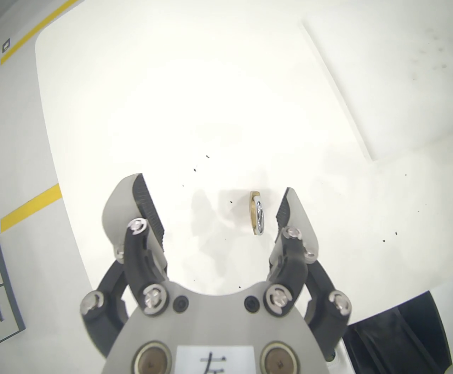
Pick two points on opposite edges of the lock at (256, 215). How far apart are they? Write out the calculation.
Real span ≈ 5.1 cm
Endpoints: (254, 191), (259, 235)
Span in pixels = sqrt((259 - 254)^2 + (235 - 191)^2) = 44 px
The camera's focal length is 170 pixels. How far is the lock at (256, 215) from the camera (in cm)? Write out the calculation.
Depth = focal length * real span / span in pixels = 170 * 5.1 / 44 = 19.7 cm
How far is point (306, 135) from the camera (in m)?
0.203
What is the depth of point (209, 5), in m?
0.218
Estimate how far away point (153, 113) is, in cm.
23.0
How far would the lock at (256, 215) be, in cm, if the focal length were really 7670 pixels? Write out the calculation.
Depth = focal length * real span / span in pixels = 7670 * 5.1 / 44 = 889.0 cm
